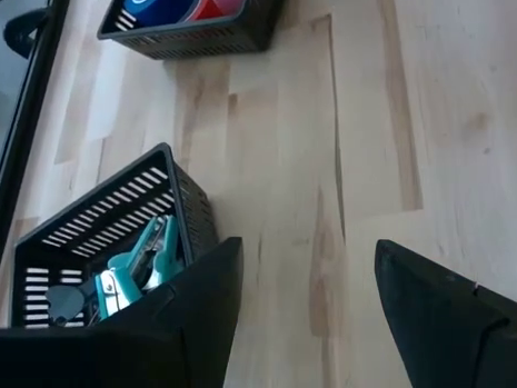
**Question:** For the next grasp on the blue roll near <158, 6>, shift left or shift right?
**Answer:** Looks like left.

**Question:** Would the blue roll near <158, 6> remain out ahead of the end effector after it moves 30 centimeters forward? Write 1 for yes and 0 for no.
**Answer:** 0

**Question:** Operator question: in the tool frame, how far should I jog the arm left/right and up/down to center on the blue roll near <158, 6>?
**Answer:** Shift 10.5 centimeters to the left and 9.7 centimeters up.

